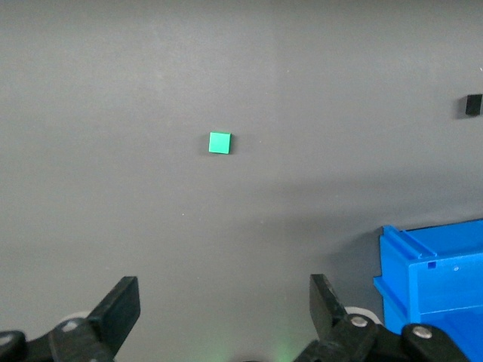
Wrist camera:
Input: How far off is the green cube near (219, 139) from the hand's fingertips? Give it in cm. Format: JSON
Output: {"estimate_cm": 39.5}
